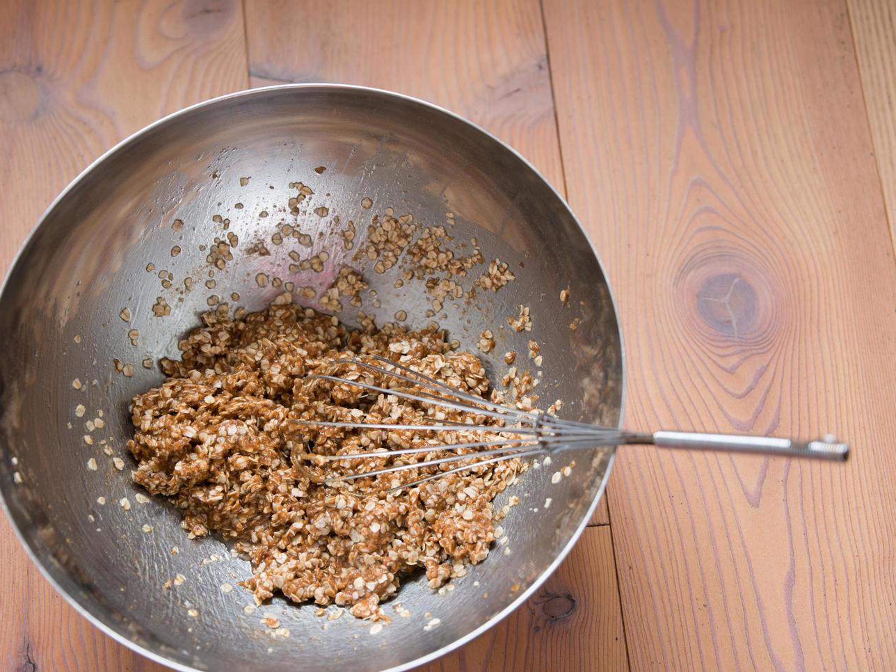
- longer object the wire whisk vs the whisk handle: the wire whisk
- nearer of the whisk handle and the wire whisk: the whisk handle
